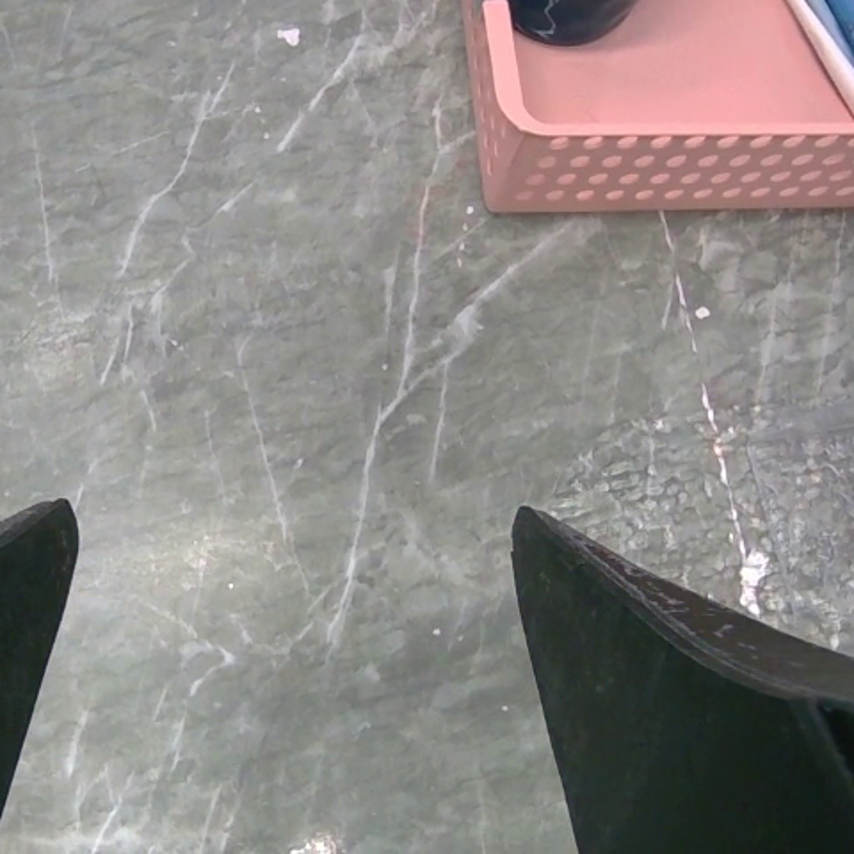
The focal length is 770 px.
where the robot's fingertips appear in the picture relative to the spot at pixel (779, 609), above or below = above
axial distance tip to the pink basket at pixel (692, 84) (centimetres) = 32.6
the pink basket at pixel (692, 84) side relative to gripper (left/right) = right
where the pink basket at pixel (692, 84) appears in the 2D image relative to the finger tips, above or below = above
